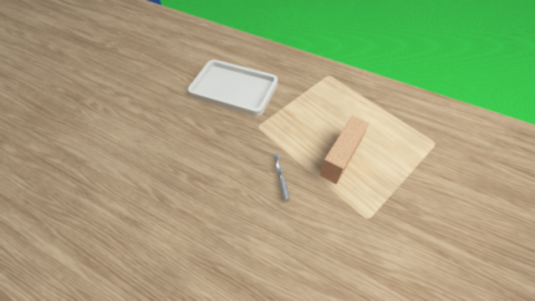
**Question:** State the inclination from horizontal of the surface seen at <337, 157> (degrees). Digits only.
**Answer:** 0

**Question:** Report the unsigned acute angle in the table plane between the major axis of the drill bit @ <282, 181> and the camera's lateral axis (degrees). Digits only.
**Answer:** 80

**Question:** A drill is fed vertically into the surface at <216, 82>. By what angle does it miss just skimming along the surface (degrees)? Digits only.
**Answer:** 90

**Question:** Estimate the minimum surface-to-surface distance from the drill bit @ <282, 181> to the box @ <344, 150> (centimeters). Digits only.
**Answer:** 5.8

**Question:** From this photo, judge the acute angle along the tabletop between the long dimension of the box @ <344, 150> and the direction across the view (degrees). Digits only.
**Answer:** 57

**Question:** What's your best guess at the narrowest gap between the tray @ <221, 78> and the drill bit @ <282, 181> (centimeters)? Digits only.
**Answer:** 9.8

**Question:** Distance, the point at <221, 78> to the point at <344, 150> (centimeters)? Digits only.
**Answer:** 31.5

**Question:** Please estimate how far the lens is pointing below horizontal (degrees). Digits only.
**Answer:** 56

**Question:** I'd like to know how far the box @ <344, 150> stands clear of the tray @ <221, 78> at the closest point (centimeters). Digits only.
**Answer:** 15.6

